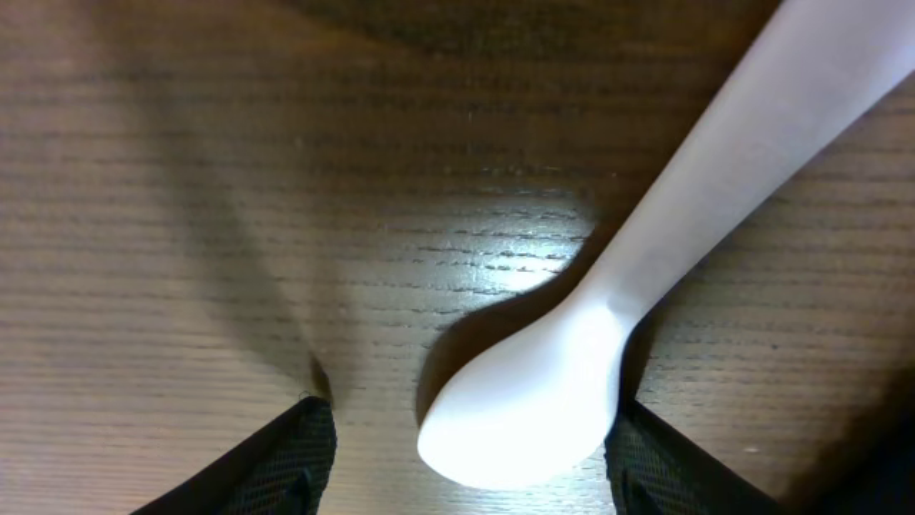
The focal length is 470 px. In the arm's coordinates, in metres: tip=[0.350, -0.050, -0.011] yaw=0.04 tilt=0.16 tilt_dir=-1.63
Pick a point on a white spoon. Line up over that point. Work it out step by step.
White spoon: pixel (522, 412)
Going straight down, the gripper lands at: (456, 422)
Offset right in the image ~ 0.013 m
Offset up in the image ~ 0.013 m
Image right, in the arm's axes = (cos(yaw), sin(yaw)) = (cos(0.04), sin(0.04)) = (0.999, 0.040)
Image up, in the arm's axes = (-sin(yaw), cos(yaw)) = (-0.040, 0.999)
Move = offset right * image right + offset up * image up = 0.013 * (0.999, 0.040) + 0.013 * (-0.040, 0.999) = (0.012, 0.014) m
Target = tip + move = (0.350, -0.050) + (0.012, 0.014) = (0.362, -0.036) m
Distance to move = sqrt(0.012**2 + 0.014**2) = 0.018 m
Already lined up (within 0.02 m)? 0.018 < 0.02, so yes
